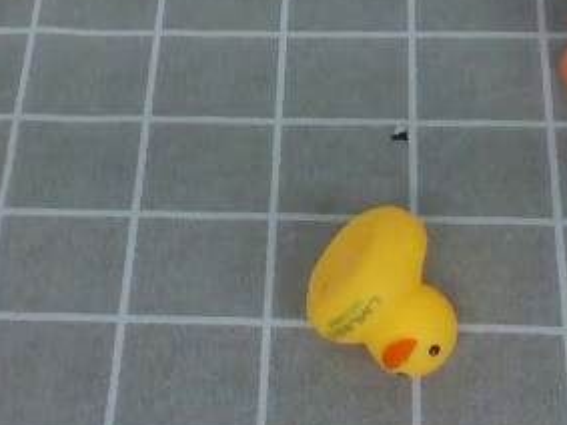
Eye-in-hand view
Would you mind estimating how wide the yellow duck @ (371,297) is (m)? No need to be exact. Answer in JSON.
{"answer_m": 0.05}
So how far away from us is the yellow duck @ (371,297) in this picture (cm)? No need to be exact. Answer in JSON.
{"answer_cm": 37}
